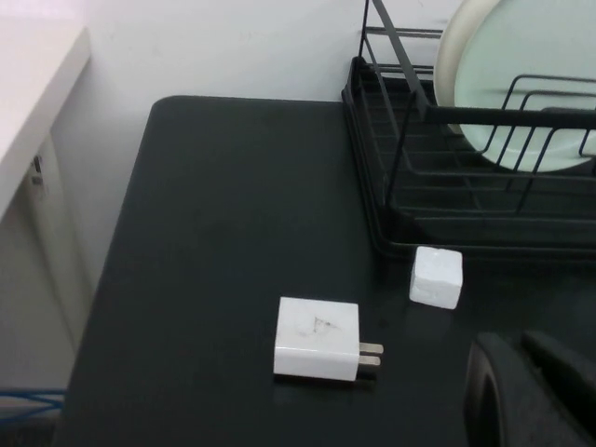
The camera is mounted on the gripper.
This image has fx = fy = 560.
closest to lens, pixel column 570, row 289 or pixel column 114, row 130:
pixel column 570, row 289
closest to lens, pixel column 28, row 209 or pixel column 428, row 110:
pixel column 428, row 110
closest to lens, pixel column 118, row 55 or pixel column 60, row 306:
pixel column 118, row 55
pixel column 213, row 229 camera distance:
0.489 m
